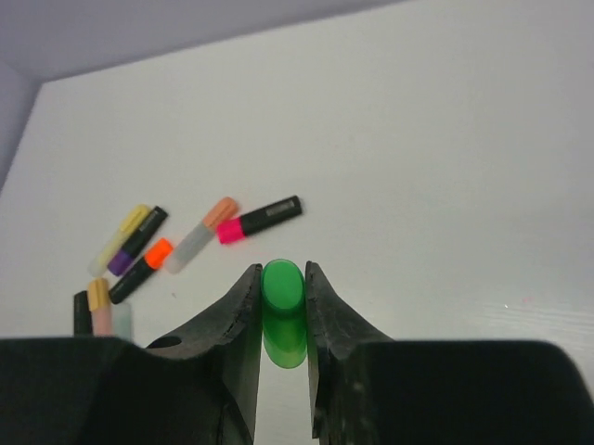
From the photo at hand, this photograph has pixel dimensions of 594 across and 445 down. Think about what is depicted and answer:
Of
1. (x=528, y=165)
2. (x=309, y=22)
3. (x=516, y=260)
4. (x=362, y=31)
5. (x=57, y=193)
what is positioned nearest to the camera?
(x=516, y=260)

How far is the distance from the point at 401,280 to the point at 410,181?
0.103 m

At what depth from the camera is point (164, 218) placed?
0.480 m

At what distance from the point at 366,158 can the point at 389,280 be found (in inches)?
5.41

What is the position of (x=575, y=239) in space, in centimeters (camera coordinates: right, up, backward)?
(23.3, -1.2, -30.4)

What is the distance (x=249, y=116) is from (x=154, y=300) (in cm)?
26.5

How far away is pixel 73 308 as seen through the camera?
0.481m

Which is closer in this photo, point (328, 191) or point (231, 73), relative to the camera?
point (328, 191)

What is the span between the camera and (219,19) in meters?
0.532

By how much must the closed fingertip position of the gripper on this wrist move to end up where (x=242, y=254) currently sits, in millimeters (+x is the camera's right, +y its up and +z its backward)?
(-59, -15, -272)

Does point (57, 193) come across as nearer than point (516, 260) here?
No

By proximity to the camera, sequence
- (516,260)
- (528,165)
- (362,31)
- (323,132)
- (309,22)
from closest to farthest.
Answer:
(516,260)
(528,165)
(323,132)
(362,31)
(309,22)

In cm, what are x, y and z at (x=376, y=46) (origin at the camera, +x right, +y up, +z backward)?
(9.5, 22.0, -44.8)

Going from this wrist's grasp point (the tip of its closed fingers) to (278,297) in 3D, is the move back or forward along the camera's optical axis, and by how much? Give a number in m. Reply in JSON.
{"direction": "back", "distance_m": 0.025}

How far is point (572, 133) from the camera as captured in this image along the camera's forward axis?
0.332 m

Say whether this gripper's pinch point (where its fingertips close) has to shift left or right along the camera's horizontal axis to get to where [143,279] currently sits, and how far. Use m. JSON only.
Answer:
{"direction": "left", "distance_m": 0.190}

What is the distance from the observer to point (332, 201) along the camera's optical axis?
40.1cm

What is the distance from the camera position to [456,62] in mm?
400

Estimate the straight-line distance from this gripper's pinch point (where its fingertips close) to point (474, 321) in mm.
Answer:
236

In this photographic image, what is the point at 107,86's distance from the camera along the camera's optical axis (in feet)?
2.077

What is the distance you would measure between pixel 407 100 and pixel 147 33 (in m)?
0.431

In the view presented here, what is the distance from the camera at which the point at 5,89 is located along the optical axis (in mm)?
677

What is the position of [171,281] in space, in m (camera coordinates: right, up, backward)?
(-0.156, -0.069, -0.447)

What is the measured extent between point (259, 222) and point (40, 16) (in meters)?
0.503

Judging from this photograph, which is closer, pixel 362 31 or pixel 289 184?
pixel 289 184

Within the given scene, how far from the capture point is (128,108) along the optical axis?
0.590 meters

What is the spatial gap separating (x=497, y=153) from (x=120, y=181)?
19.44 inches
